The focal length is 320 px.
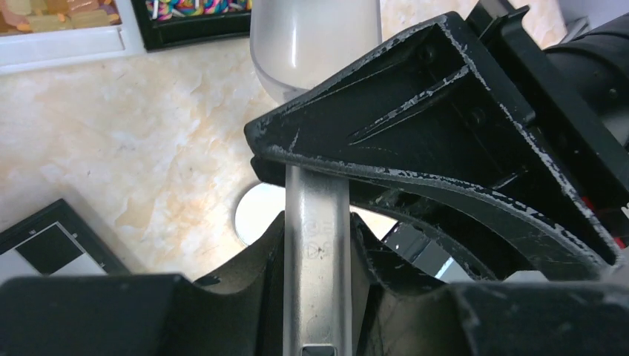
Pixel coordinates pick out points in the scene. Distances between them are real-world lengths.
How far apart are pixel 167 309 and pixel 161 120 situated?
337 mm

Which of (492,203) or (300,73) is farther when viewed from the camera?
(300,73)

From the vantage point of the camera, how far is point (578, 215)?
0.095 meters

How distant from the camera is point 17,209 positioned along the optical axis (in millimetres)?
281

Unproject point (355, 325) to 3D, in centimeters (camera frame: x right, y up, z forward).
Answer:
(1.1, -4.6, 9.9)

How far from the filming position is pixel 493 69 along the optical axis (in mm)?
106

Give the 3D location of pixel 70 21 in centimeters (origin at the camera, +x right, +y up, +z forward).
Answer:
(-21.0, 13.2, 26.7)

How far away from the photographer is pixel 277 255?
99 mm

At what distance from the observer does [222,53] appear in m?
0.348

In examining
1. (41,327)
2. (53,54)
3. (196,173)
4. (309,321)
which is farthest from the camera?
(196,173)

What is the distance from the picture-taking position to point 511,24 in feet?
0.360

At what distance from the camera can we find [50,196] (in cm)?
29.1

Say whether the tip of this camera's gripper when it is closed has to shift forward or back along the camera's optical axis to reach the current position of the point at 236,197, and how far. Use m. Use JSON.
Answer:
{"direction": "forward", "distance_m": 0.218}

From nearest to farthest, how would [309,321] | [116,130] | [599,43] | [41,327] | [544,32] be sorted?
1. [41,327]
2. [309,321]
3. [599,43]
4. [116,130]
5. [544,32]

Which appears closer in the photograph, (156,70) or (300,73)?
(300,73)

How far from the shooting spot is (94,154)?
0.303 m

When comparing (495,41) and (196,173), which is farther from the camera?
(196,173)

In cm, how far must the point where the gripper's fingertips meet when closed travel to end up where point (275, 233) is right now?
3.8

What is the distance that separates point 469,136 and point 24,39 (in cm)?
32.0

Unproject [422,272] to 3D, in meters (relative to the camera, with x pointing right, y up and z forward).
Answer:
(0.027, -0.025, 0.084)

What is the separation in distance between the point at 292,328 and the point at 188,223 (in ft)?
0.899

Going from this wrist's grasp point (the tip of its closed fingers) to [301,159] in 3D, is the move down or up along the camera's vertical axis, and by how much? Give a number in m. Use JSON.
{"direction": "up", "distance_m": 0.026}

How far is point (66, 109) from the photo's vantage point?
0.291 m

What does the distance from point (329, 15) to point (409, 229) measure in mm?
402

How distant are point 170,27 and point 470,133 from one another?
0.281 meters

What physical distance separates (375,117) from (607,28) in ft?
0.392

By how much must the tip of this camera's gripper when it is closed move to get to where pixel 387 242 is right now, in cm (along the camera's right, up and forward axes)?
(9.9, -7.6, 32.1)
